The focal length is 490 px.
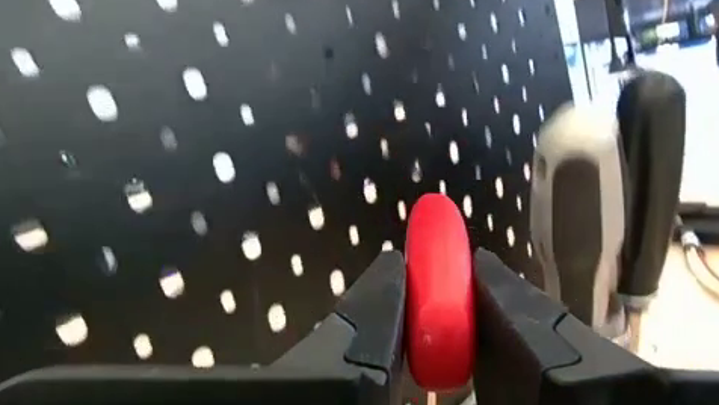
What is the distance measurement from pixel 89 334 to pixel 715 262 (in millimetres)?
536

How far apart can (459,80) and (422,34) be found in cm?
3.0

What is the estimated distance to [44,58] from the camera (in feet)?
0.407

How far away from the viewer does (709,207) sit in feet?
1.748

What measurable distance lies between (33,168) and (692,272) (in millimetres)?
528

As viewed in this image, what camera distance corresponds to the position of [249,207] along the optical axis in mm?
158

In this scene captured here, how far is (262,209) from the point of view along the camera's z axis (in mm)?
161

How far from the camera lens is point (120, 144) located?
0.135 metres

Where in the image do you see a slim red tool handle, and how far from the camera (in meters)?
(438,289), 0.086 meters

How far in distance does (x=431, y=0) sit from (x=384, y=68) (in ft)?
0.149

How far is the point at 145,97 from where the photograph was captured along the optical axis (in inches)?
5.47

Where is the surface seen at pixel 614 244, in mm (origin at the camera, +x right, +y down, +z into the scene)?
(89, 14, 165)

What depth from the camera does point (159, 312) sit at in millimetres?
141

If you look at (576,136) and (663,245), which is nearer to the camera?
(576,136)

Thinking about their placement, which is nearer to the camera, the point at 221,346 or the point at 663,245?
the point at 221,346

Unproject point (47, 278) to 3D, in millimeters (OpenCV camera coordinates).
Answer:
(-77, 19, 124)

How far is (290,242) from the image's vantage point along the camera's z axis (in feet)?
0.549

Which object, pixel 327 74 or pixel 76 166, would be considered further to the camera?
pixel 327 74
